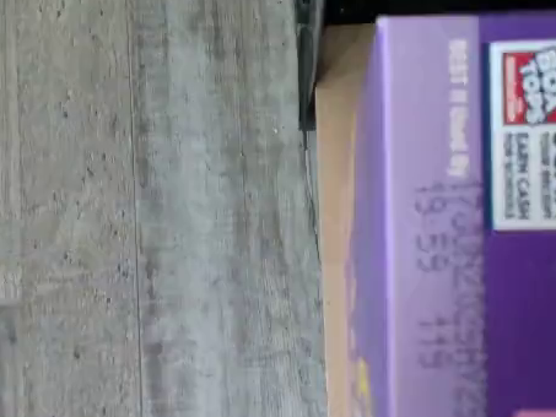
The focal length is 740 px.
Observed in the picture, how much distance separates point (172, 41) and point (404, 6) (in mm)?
141

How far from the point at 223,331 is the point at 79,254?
0.268ft

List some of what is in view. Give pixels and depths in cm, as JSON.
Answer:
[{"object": "tan shelf board", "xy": [336, 193], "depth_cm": 29.7}]

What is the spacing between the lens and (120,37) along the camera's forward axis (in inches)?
14.77

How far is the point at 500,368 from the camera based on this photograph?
0.095m

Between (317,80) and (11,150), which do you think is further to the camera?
(11,150)

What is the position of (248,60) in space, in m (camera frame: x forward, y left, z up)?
(0.375, 0.015, 0.075)

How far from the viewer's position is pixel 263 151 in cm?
37.3

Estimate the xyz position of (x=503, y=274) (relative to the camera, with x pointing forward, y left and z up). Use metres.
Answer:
(0.095, -0.029, -0.008)

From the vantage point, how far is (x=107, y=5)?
37.6 cm

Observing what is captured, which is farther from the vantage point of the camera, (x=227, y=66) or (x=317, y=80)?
(x=227, y=66)

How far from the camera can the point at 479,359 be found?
96 millimetres

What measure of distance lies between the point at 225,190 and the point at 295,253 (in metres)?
0.047

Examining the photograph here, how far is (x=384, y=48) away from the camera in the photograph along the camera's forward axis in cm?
9.9

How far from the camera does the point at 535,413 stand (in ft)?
0.310

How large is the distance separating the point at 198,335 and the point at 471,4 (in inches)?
7.95

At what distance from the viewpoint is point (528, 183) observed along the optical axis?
0.313 ft

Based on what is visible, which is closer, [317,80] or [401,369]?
[401,369]
